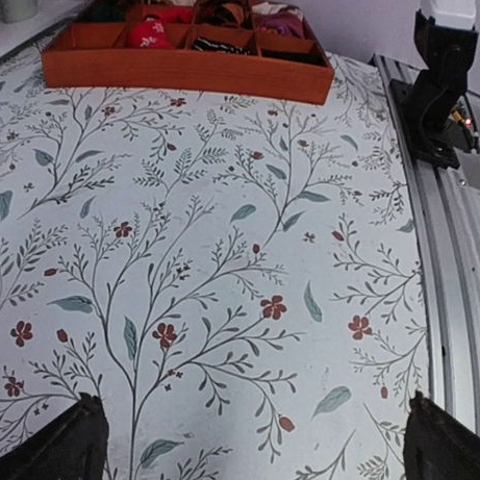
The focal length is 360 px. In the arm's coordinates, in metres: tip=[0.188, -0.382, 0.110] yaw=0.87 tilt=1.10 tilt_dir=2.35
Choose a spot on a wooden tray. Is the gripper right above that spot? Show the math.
Wooden tray: at (87, 55)
Going straight down, the gripper lands at: (222, 447)
Offset right in the picture: about -0.172 m
Offset up in the picture: about 0.342 m
Picture right, in the arm's axes = (cos(yaw), sin(yaw)) = (cos(0.87), sin(0.87)) = (0.645, 0.764)
Picture up, in the arm's axes = (-sin(yaw), cos(yaw)) = (-0.764, 0.645)
Move = offset right * picture right + offset up * picture up = -0.172 * (0.645, 0.764) + 0.342 * (-0.764, 0.645) = (-0.372, 0.089) m
Goal = tip + move = (0.188, -0.382) + (-0.372, 0.089) = (-0.184, -0.293) m
Length of the move = sqrt((-0.372)^2 + 0.089^2) = 0.382 m
Lined up (within 0.02 m)? 0.382 >= 0.02, so no
